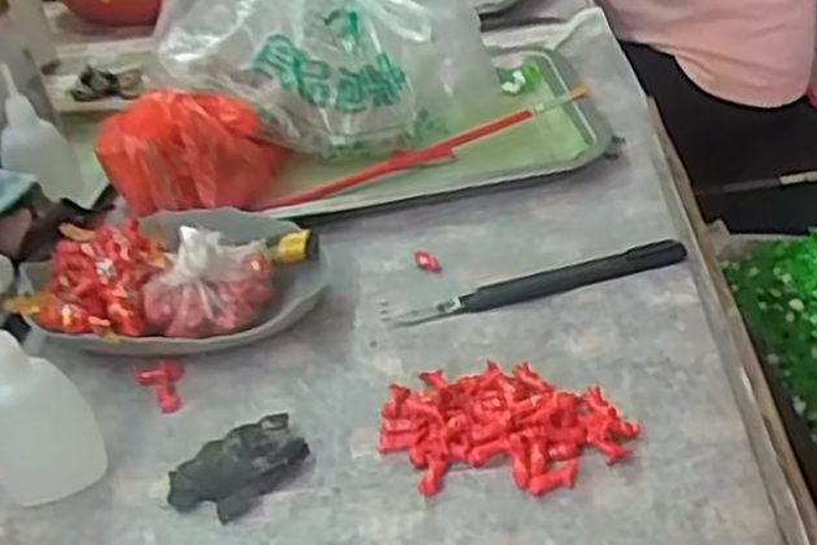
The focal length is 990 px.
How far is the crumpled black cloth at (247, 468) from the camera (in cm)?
44.5
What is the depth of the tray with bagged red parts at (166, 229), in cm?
54.3
